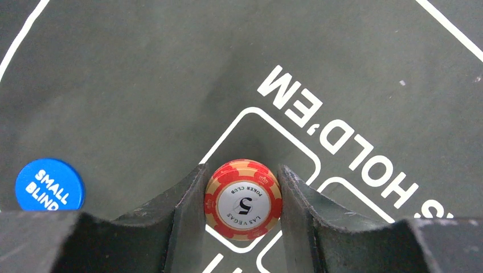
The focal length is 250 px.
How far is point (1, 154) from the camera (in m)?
0.18
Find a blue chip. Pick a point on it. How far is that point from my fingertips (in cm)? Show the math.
Where the fingertips would meet: pixel (242, 183), depth ≈ 14.8 cm
Blue chip: pixel (49, 187), depth ≈ 17.9 cm
Ahead = object depth − fingertip depth = 17.9 − 14.8 = 3.1 cm
Right of the fingertips ≈ -14.2 cm
Down from the fingertips ≈ 0.9 cm
Total distance = √(ahead² + right² + down²) = √(3.1² + (-14.2)² + 0.9²) = 14.6 cm
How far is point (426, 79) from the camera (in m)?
0.17
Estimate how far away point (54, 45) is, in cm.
17.0
